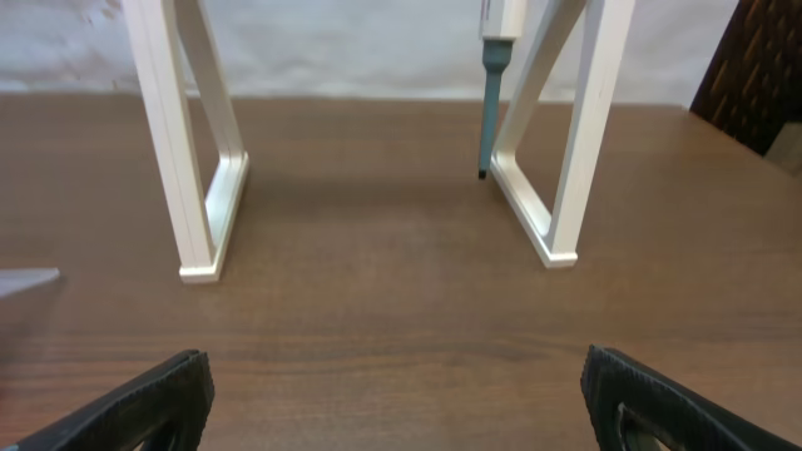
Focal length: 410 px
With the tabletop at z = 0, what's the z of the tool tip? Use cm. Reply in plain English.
I'd estimate 15.7 centimetres.
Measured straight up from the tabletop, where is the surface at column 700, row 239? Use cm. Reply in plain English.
It's 0.0 centimetres up.
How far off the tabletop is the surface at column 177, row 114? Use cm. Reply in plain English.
Its height is 12.4 centimetres.
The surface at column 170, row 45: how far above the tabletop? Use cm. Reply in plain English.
It's 16.1 centimetres up.
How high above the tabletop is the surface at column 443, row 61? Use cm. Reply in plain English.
Its height is 5.2 centimetres.
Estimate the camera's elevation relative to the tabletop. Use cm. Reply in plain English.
The camera is at 24.5 centimetres.
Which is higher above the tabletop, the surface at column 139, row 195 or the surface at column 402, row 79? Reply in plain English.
The surface at column 402, row 79 is higher.
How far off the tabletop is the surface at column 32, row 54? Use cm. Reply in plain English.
Its height is 4.5 centimetres.
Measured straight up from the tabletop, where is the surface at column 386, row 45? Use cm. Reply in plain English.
Its height is 6.9 centimetres.
